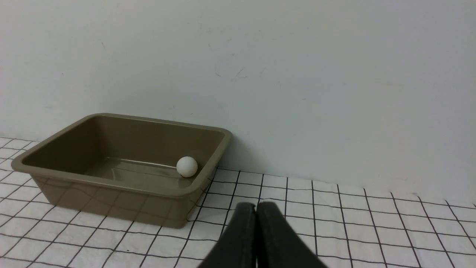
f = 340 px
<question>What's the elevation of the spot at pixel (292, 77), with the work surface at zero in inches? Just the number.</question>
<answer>8.2</answer>
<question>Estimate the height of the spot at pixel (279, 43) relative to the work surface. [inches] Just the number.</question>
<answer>10.4</answer>
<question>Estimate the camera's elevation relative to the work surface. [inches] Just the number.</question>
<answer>14.2</answer>
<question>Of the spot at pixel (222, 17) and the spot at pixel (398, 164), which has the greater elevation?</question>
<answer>spot at pixel (222, 17)</answer>
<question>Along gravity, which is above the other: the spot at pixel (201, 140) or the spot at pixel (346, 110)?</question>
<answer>spot at pixel (346, 110)</answer>
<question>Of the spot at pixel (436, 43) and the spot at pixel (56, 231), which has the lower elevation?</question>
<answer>spot at pixel (56, 231)</answer>
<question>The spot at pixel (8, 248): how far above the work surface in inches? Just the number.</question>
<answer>0.0</answer>
